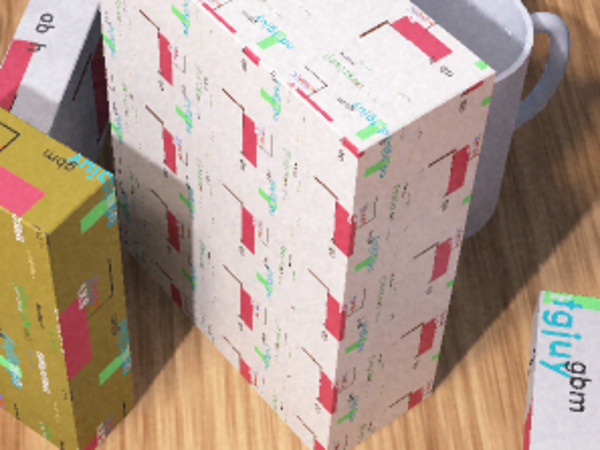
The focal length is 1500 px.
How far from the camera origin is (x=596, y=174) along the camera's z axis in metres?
0.80

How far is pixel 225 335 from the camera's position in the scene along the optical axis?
0.70 meters

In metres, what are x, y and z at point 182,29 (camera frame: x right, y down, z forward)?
(-0.045, -0.075, 0.579)

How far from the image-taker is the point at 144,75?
2.070 feet

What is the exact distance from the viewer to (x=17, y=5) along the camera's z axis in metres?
0.87

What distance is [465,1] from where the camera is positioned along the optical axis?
2.421 ft

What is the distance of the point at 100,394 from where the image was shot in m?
0.66

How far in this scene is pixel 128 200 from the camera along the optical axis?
28.34 inches

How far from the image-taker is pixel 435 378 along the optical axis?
2.347 ft
